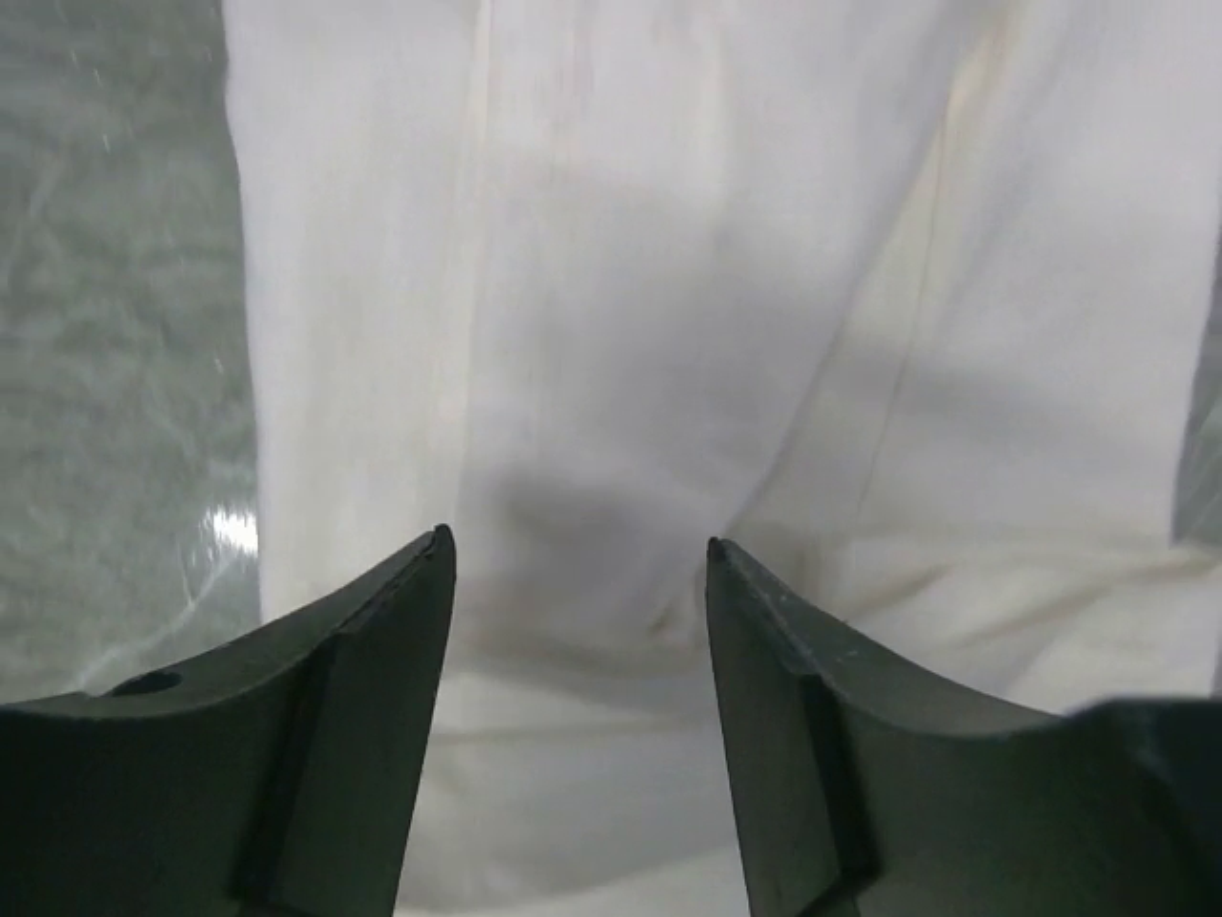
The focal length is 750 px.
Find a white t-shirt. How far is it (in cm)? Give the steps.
Position in the image: (669, 287)
Endpoints: (258, 458), (1179, 458)
Apparent size = 1179 - 258 = 921 px
Real size ~ 24.3 cm
Depth = focal length * real size / apparent size = 750 * 24.3 / 921 = 19.8 cm
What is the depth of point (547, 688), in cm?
19.9
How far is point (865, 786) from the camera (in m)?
0.057
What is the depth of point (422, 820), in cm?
20.6
